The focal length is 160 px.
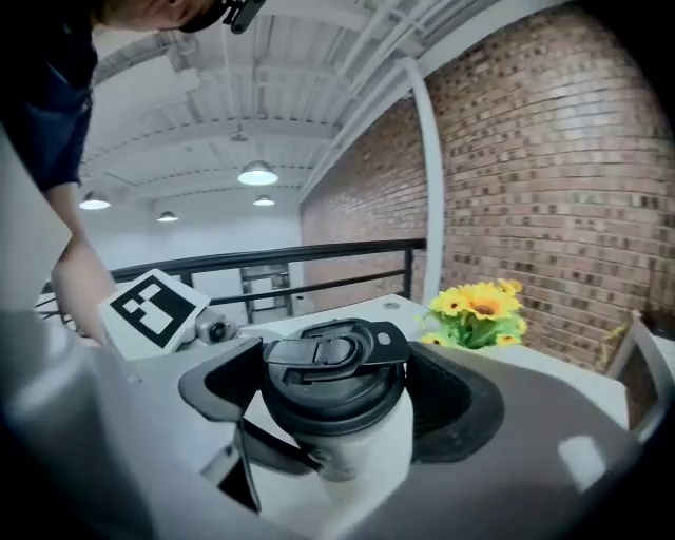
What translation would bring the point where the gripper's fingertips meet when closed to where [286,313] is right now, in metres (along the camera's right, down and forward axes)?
(-1.458, 1.359, 4.232)

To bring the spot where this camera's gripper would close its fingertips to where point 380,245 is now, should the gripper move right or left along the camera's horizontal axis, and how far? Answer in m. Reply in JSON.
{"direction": "right", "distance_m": 0.267}

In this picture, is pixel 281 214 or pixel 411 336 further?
pixel 281 214

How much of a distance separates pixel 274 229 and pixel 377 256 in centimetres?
401.5

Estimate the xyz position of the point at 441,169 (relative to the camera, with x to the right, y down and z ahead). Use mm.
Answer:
(646, -593, 793)

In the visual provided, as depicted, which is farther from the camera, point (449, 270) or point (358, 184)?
point (358, 184)

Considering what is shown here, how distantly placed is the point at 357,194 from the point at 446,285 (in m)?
1.479

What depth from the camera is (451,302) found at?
0.210 m

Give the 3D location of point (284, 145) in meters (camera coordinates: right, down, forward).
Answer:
(-0.984, -2.228, 2.457)

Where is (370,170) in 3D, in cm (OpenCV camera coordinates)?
(36.9, -104.3, 158.0)

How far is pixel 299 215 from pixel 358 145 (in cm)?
369.2

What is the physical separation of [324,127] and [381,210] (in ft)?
5.789

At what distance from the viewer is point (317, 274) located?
149.13 inches

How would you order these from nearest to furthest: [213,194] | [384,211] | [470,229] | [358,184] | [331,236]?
[470,229] < [384,211] < [358,184] < [331,236] < [213,194]

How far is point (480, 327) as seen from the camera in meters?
0.194

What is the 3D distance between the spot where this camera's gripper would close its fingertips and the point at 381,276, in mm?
945

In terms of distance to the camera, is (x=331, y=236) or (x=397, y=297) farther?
(x=331, y=236)

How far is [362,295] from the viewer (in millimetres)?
2045

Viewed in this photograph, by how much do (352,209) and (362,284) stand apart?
996mm

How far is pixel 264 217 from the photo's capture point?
14.762 ft

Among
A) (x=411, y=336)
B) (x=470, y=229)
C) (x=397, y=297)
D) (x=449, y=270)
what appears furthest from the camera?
(x=449, y=270)

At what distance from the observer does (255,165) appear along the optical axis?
1539mm

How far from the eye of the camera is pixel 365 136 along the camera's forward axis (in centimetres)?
154.2

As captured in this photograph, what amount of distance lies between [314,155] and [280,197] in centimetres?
207.2

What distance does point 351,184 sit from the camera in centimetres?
198.6

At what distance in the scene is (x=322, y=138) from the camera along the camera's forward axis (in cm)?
202.2

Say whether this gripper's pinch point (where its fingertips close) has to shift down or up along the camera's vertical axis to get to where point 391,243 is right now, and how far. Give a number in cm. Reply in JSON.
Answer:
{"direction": "up", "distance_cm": 19.1}
